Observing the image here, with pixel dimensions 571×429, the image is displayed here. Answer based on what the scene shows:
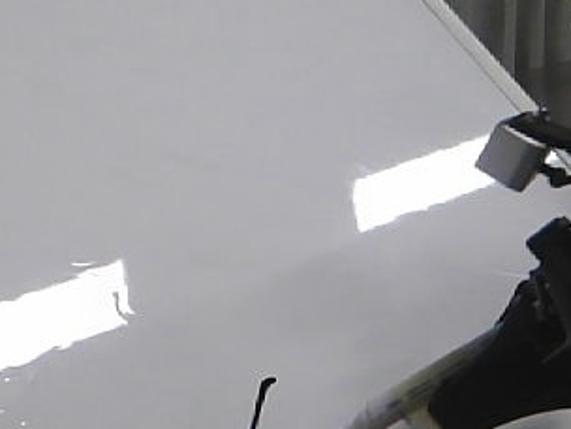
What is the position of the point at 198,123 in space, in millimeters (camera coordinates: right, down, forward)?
(-55, -57, 579)

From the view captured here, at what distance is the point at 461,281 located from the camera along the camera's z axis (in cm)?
58.9

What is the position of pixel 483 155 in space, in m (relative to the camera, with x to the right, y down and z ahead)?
(0.084, -0.025, 0.410)

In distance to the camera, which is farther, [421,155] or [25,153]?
[421,155]

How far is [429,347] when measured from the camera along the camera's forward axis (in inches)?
21.50

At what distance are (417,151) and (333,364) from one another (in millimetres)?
193

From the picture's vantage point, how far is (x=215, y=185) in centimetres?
55.5

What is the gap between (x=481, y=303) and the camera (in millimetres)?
583

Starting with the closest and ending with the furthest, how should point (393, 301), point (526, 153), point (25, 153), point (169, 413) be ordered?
point (526, 153) < point (169, 413) < point (25, 153) < point (393, 301)

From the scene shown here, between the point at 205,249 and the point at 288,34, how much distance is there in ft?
0.686

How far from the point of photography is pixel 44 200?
1.633ft

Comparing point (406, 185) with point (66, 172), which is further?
point (406, 185)

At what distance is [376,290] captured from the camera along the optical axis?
21.90 inches

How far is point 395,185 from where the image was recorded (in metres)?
0.618

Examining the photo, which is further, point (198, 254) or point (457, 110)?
point (457, 110)

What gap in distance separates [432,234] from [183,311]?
7.46 inches

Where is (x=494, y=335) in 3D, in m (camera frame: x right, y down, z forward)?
(0.095, 0.056, 0.435)

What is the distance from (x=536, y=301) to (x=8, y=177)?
0.911 ft

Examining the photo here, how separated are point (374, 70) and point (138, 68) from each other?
0.183 m

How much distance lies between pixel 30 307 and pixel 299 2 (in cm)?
34.0

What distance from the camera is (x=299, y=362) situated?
1.653 ft

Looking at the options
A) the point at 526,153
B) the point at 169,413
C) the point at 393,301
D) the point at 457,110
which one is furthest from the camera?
the point at 457,110

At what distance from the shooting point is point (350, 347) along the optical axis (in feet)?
1.717
